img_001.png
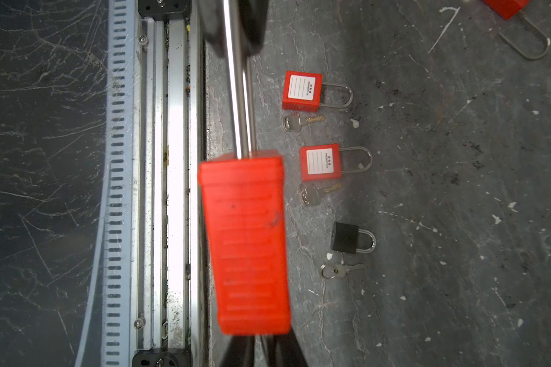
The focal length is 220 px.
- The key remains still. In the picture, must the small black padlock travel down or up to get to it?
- up
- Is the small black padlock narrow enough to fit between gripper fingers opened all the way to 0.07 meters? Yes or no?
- yes
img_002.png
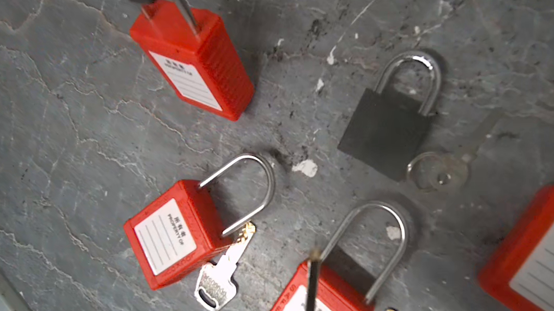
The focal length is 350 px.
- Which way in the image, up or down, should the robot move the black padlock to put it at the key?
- down
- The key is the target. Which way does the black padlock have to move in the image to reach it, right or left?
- left
